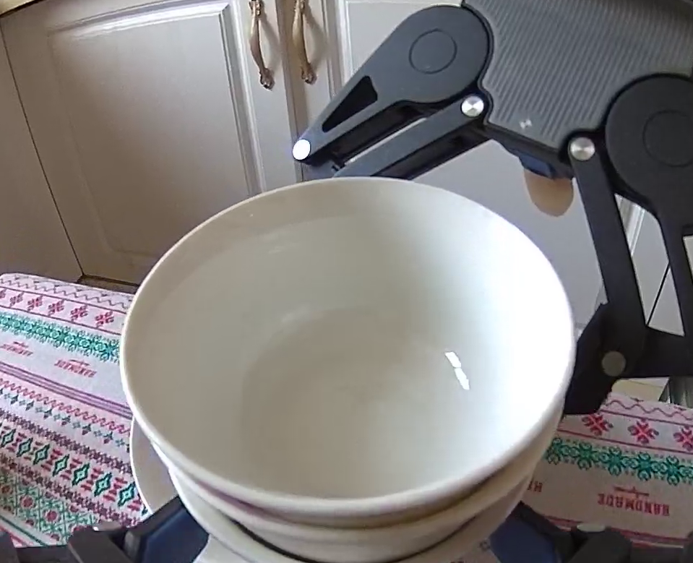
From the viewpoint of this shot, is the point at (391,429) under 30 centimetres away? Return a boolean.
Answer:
True
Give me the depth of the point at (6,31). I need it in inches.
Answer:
33.4 inches.
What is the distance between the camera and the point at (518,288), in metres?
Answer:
0.142 metres.
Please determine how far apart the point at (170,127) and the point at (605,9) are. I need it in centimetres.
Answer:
85.5 centimetres.
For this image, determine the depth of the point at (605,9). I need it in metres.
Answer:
0.140 metres.
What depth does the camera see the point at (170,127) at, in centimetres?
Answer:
88.2 centimetres.
